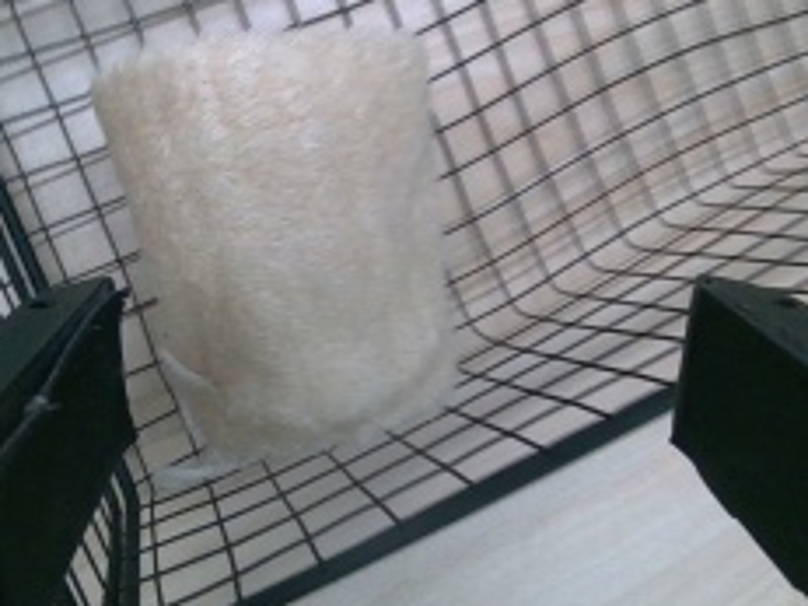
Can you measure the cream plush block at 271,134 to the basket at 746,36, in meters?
0.177 meters
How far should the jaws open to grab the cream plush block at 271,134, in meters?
0.056 meters
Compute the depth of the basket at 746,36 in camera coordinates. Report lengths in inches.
9.0 inches
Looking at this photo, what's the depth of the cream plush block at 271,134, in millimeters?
128 millimeters
